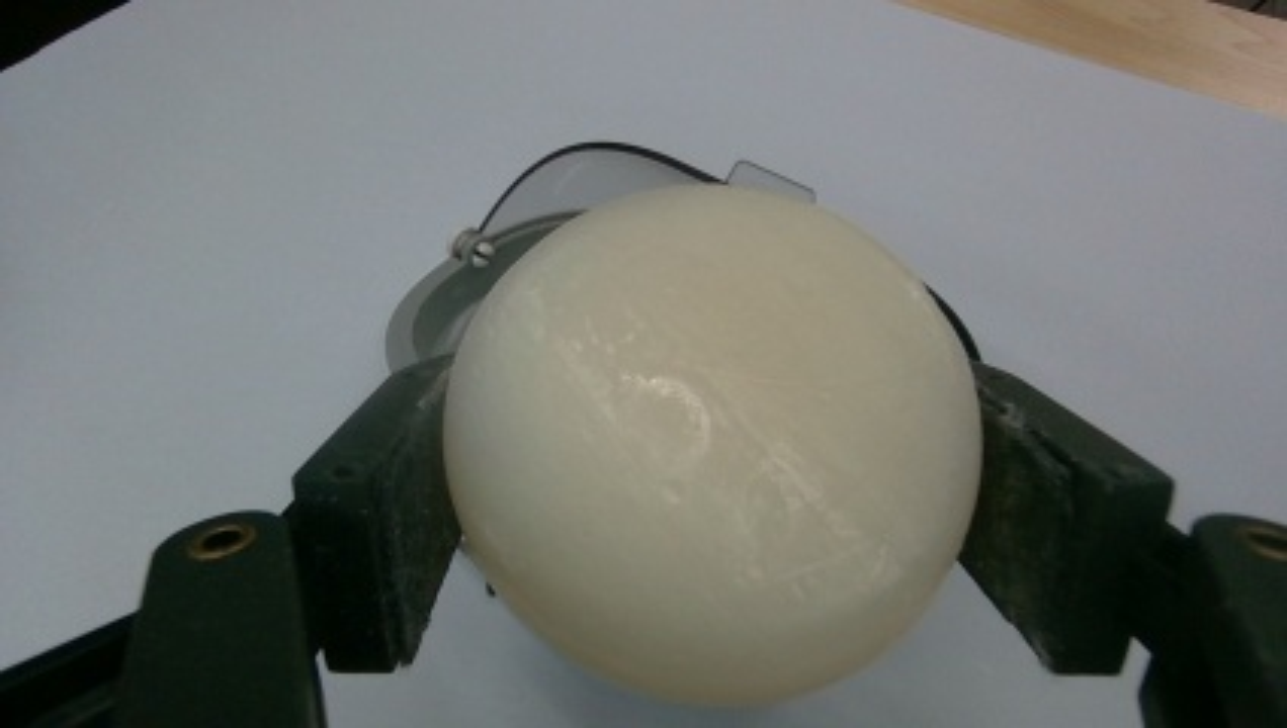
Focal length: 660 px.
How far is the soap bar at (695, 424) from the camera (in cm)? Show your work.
True size ≈ 6.1 cm
Edges: (526, 256), (904, 633)
Apparent size = sqrt((904 - 526)^2 + (633 - 256)^2) = 534 px
Distance from the camera = focal length * true size / apparent size = 660 * 6.1 / 534 = 7.5 cm
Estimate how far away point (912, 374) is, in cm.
7.5
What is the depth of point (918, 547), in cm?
6.9
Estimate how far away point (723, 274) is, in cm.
7.8
